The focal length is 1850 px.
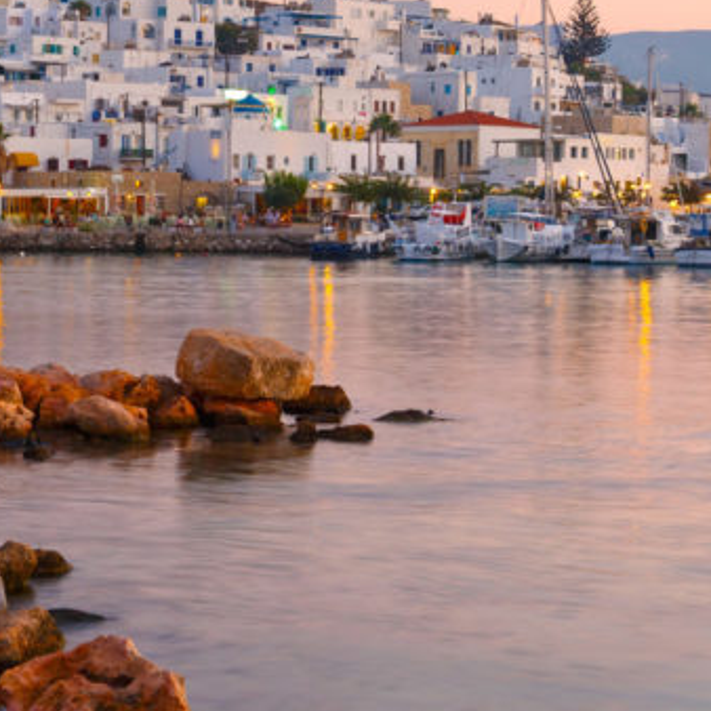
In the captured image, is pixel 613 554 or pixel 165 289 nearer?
pixel 613 554

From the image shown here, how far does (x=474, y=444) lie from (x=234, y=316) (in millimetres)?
29620

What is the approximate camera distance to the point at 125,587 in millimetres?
17477

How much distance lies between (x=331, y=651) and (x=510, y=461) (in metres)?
12.0

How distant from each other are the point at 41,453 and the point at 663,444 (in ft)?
32.3

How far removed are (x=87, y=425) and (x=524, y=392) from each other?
11904 millimetres

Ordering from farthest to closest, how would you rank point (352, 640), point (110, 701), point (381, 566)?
point (381, 566)
point (352, 640)
point (110, 701)

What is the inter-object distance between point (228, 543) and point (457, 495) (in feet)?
15.0

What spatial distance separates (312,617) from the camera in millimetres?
16494

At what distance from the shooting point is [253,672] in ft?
47.7

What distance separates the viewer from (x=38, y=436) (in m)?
28.0

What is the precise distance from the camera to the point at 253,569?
60.8ft

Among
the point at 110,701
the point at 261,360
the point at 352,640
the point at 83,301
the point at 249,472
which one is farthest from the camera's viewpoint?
the point at 83,301

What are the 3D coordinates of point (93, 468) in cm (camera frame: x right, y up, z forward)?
(-356, -153, 2505)

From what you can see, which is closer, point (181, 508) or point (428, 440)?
point (181, 508)

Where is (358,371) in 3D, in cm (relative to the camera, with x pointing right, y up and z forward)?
(7, -35, 4061)

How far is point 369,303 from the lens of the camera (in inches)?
2545

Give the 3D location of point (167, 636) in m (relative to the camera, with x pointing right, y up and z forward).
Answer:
(-1.59, -2.36, 15.59)

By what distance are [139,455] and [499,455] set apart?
5375 mm

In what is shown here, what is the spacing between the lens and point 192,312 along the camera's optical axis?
59.3 meters

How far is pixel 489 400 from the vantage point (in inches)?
1383

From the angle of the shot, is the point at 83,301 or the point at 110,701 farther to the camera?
the point at 83,301

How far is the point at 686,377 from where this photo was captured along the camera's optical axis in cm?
4042
